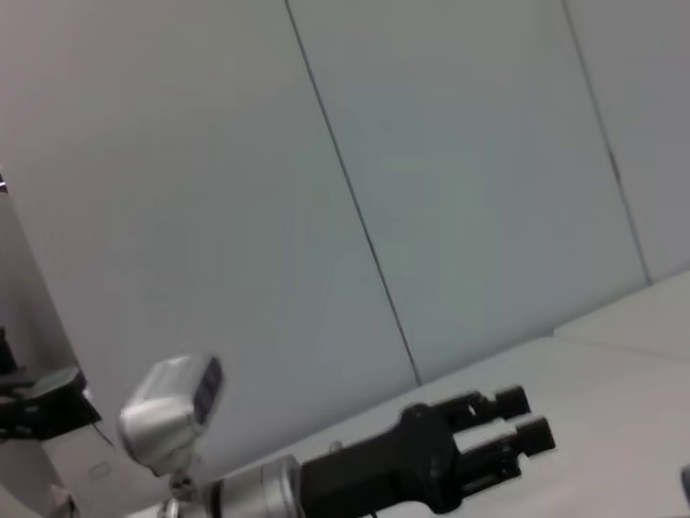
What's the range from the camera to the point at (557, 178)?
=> About 95.0 centimetres.
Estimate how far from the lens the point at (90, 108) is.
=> Roughly 80.3 centimetres.
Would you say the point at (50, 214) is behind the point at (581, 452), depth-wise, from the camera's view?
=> yes
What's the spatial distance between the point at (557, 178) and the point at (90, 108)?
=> About 63.8 centimetres.
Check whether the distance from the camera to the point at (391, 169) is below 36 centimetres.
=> no
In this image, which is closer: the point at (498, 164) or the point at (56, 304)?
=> It looks like the point at (56, 304) is nearer.
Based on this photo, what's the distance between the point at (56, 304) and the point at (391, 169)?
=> Around 45.9 centimetres.
